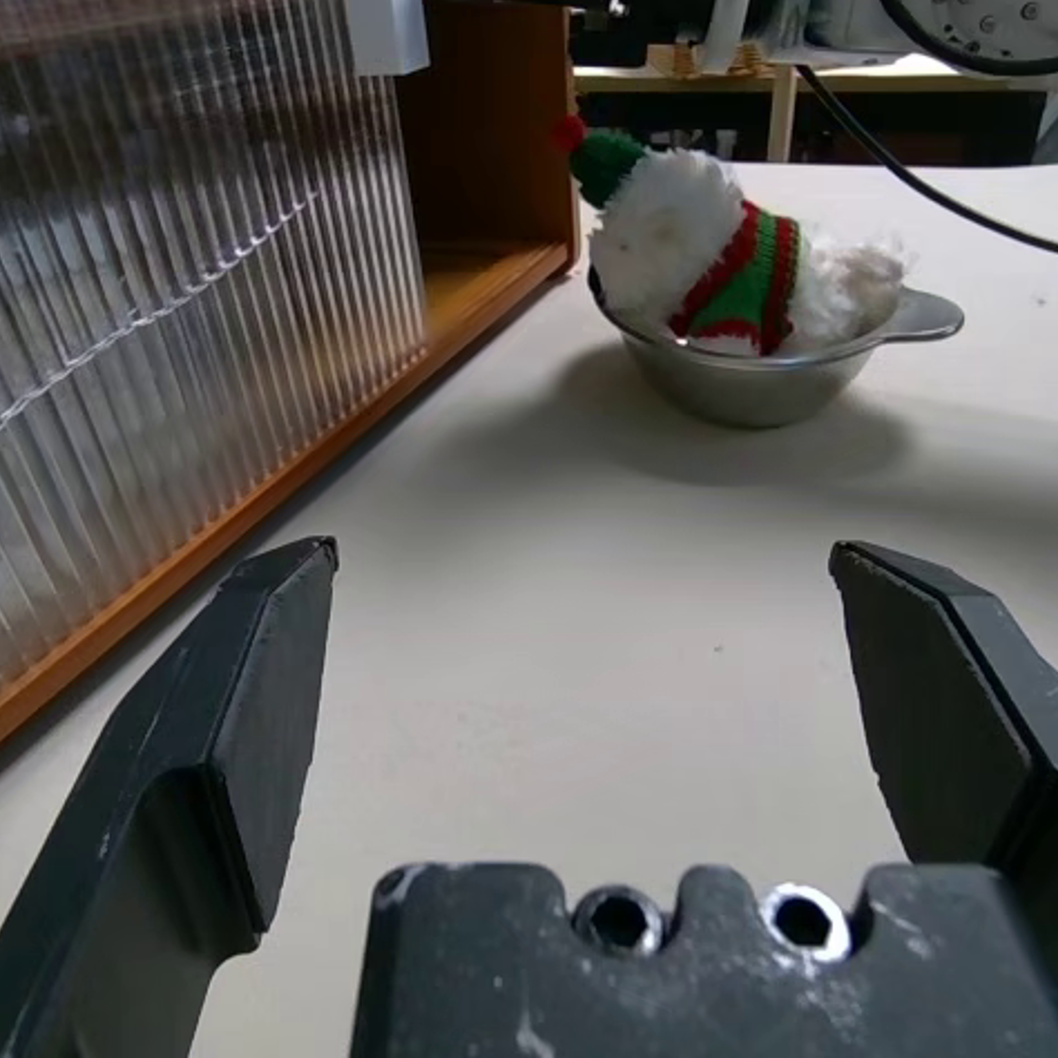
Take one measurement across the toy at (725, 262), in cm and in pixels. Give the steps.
Actual span ≈ 12.6 cm
Edge pixels: (587, 200), (870, 327)
Apparent span = √((870 − 587)² + (327 − 200)²) = 310 px
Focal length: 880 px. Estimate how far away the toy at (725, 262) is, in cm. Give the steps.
Depth = focal length × actual span / apparent span = 880 × 12.6 / 310 = 35.8 cm
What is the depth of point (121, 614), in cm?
26.9
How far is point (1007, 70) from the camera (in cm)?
28.5
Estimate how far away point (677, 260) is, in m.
0.347
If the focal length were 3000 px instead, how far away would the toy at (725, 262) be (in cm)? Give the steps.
Depth = focal length × actual span / apparent span = 3000 × 12.6 / 310 = 121.9 cm
